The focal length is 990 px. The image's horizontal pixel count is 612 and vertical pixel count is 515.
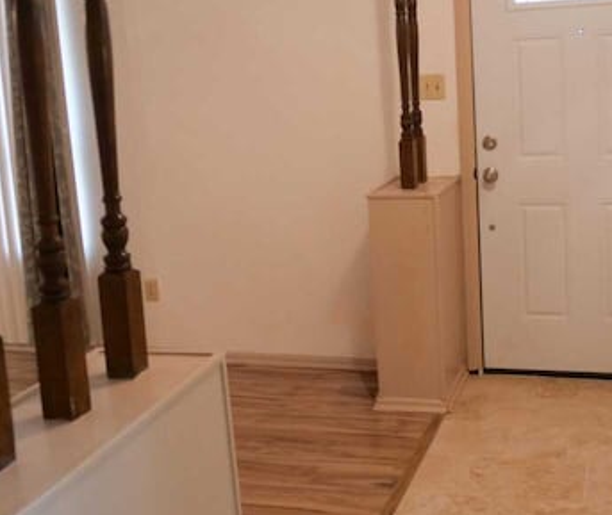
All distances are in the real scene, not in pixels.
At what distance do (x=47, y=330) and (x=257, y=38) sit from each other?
3139 millimetres

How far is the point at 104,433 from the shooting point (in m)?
1.56

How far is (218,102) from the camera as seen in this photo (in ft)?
15.1

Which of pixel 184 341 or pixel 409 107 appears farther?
pixel 184 341

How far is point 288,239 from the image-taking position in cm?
465

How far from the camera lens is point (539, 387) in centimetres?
428

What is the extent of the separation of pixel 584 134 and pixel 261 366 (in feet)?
6.02

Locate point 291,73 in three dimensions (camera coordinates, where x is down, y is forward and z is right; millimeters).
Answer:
(-835, 4474, -65)

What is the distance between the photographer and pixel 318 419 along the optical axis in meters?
4.06

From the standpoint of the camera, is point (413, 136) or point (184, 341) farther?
point (184, 341)

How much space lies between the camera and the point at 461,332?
14.5 feet

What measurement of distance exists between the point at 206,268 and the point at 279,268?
375 millimetres

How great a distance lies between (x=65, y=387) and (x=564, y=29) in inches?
122

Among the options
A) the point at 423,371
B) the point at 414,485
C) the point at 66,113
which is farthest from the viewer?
the point at 66,113

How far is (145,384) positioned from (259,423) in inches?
91.7

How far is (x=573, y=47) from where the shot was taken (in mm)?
4088

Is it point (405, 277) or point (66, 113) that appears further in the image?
point (66, 113)

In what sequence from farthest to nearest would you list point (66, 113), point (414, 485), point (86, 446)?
point (66, 113) → point (414, 485) → point (86, 446)

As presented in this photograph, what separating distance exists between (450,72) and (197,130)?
1.23m

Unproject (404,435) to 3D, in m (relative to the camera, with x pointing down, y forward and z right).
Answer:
(0.67, 3.81, 0.37)

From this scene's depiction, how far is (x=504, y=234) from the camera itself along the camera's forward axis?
4361 mm

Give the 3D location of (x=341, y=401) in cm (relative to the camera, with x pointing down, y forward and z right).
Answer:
(61, 425, 15)

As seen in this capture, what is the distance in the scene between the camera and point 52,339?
1.57 m
